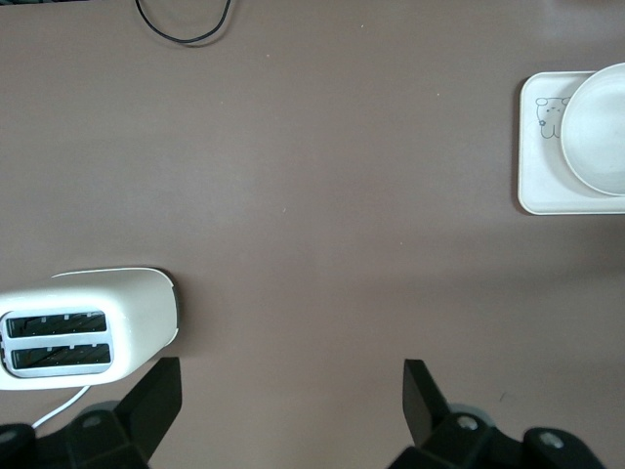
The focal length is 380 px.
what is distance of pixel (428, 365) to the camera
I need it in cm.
63.6 centimeters
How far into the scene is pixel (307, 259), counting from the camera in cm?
62.5 centimeters
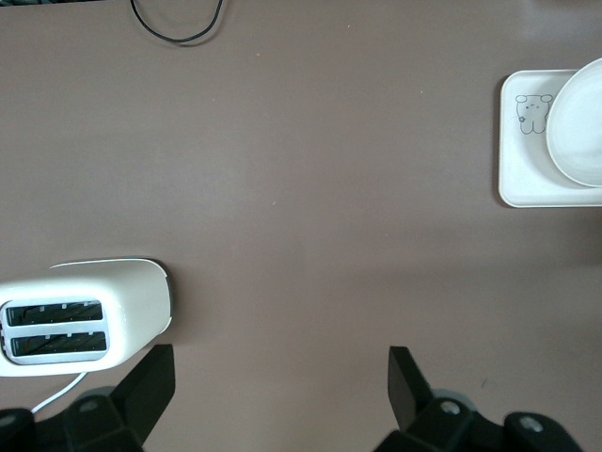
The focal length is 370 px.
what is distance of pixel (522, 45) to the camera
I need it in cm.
59.4 centimeters
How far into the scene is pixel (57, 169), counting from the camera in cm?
61.9 centimeters
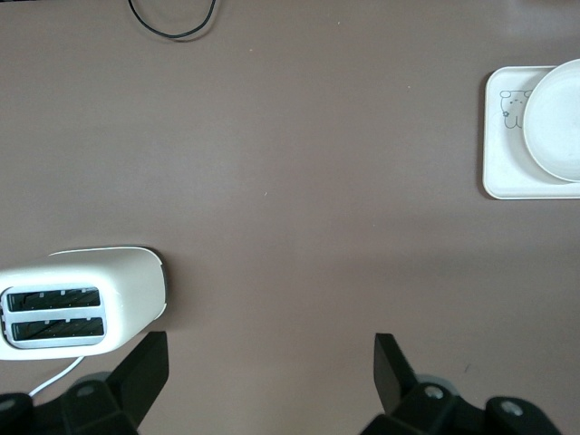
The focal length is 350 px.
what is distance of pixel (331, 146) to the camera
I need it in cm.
60.9 centimeters
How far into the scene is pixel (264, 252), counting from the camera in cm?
62.6 centimeters
